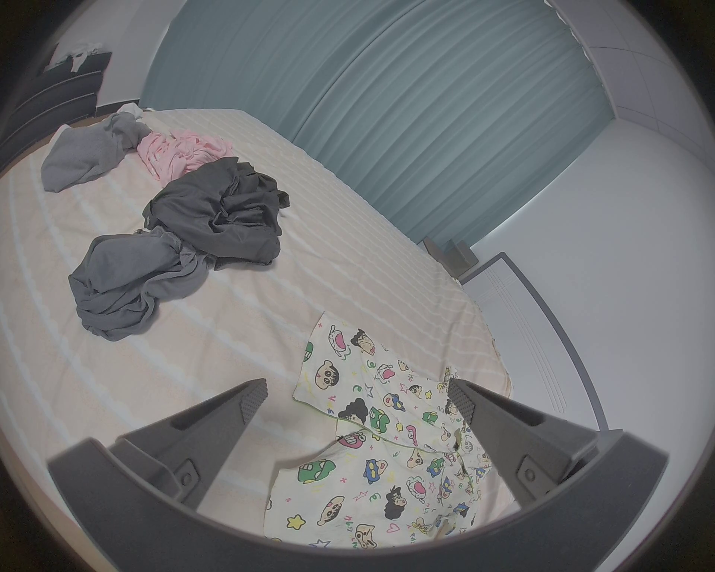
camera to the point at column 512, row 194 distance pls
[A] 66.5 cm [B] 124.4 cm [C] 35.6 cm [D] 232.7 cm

[B]

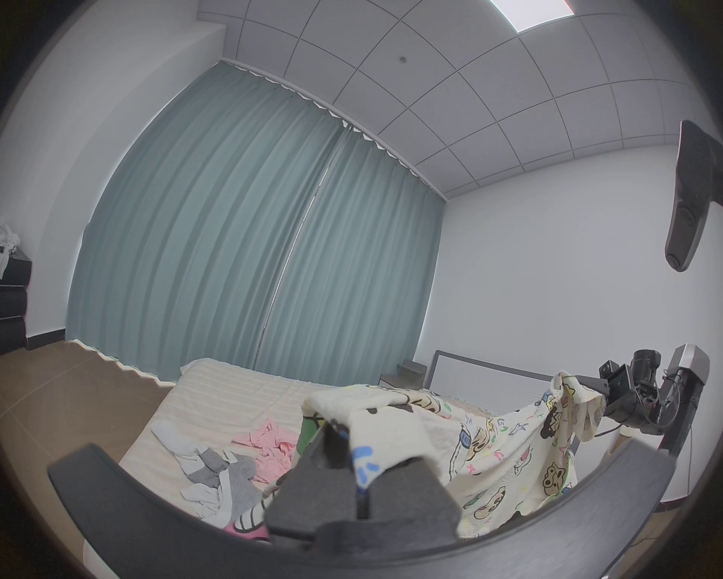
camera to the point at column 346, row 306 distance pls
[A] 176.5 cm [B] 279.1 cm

[A]

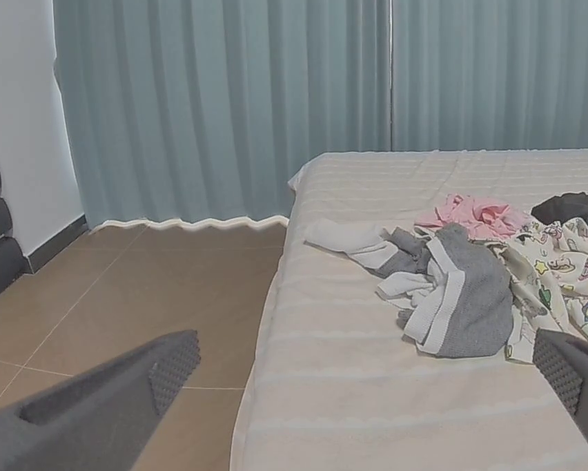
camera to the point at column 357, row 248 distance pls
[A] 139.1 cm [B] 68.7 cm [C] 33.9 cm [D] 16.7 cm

[B]

